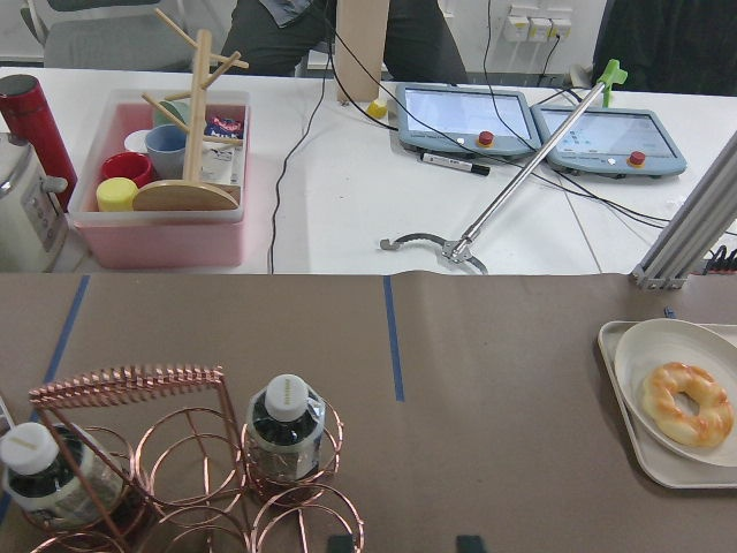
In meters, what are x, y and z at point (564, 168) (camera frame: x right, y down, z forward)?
(0.405, -0.230, 1.109)

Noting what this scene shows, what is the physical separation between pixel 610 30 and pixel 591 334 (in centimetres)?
125.3

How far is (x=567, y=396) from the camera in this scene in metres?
0.654

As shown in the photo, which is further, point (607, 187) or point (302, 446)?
point (607, 187)

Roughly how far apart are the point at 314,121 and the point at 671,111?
87.7 cm

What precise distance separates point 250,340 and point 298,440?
0.899ft

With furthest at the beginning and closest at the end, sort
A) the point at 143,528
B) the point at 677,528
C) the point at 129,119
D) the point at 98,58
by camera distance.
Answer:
the point at 98,58, the point at 129,119, the point at 677,528, the point at 143,528

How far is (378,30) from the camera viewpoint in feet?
3.619

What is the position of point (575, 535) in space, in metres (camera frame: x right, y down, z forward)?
(0.212, 0.264, 0.551)

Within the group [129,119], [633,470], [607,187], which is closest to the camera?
[633,470]

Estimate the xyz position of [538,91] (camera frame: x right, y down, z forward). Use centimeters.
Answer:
(40.4, -44.9, 127.8)

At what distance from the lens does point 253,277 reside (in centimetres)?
73.1

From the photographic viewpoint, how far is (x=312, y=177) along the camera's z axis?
103.1 centimetres

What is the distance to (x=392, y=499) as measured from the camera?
558 millimetres

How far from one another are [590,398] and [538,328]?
0.358ft

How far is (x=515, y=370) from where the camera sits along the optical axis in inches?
26.47

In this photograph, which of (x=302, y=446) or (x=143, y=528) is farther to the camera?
(x=143, y=528)

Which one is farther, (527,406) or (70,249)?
(70,249)

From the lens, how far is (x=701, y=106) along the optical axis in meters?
1.340

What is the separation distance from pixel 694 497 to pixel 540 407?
0.185m

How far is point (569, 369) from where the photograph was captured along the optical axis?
2.233 feet

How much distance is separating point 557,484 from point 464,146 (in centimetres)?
70.6

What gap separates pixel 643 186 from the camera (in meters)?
1.105
